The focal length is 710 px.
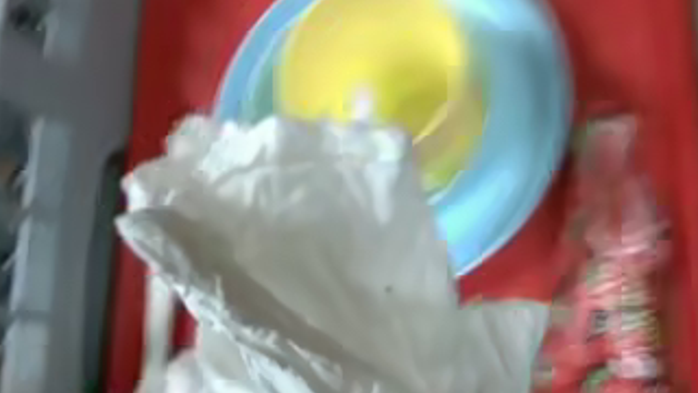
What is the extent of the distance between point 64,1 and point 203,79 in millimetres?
82

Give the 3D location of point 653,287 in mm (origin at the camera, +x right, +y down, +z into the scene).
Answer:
(127, 38, 285)

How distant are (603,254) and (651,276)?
0.022 metres

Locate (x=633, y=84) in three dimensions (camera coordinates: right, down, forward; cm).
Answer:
(13.0, -5.1, 31.4)

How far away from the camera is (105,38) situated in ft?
1.360

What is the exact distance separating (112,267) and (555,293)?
0.787 feet

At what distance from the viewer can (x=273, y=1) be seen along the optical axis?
41.1 centimetres

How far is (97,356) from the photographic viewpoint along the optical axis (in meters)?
0.384

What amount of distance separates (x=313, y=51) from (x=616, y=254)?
15.1 cm

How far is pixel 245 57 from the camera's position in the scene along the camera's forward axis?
389 mm

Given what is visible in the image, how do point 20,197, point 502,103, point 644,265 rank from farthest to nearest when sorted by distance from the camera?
1. point 20,197
2. point 502,103
3. point 644,265

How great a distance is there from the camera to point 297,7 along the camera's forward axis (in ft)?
1.238

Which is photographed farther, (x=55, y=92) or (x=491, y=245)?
(x=55, y=92)

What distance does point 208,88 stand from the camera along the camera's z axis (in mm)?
411

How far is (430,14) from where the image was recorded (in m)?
0.266

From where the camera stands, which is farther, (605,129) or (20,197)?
(20,197)

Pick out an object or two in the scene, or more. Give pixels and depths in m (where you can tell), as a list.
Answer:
- small red wrapper [620, 282]: 0.287 m
- pale blue plate [522, 84]: 0.322 m
- crumpled white napkin [328, 324]
- yellow cup [380, 64]: 0.277 m

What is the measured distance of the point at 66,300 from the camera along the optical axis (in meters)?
0.371
